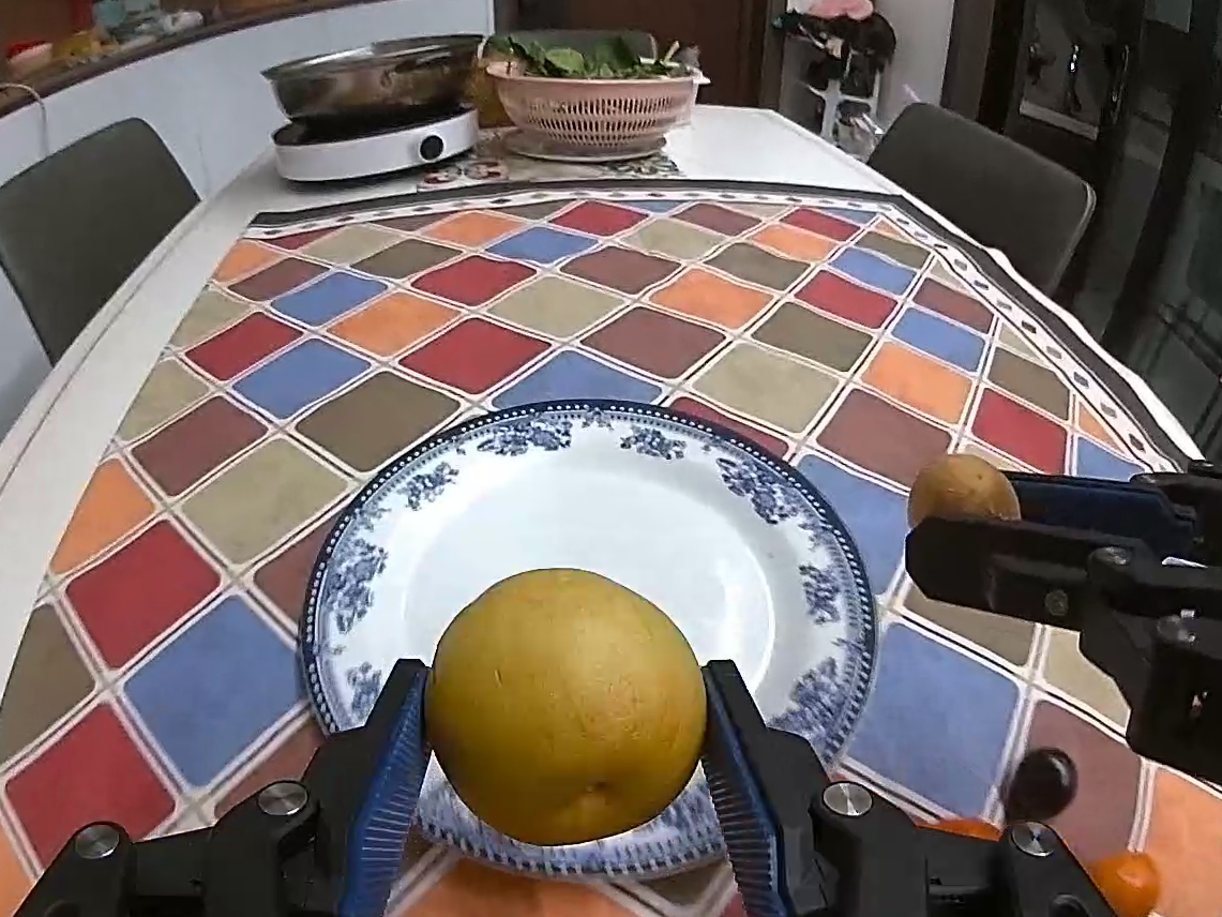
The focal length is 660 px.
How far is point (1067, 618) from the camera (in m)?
0.087
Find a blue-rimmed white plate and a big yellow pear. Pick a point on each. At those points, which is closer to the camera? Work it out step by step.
Blue-rimmed white plate: pixel (663, 501), depth ≈ 28.7 cm
Big yellow pear: pixel (568, 700), depth ≈ 9.4 cm
Depths: 9.4 < 28.7
Closer: big yellow pear
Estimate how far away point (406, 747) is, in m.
0.095
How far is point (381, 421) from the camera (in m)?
0.336
